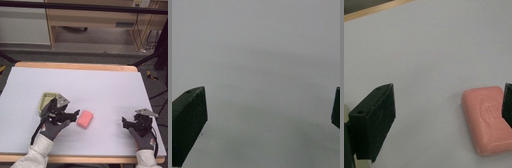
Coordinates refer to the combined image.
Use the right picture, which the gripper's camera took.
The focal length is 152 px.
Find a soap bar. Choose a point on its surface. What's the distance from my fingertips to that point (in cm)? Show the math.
Where the fingertips would meet: at (446, 92), depth ≈ 11.2 cm
Soap bar: at (491, 119), depth ≈ 16.5 cm
Ahead = object depth - fingertip depth = 16.5 - 11.2 = 5.3 cm
Right of the fingertips ≈ 5.4 cm
Down from the fingertips ≈ 3.2 cm
Straight-line distance = √(ahead² + right² + down²) = √(5.3² + 5.4² + 3.2²) = 8.2 cm
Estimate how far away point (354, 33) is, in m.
0.31
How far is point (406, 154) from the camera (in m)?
0.17
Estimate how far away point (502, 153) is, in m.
0.17
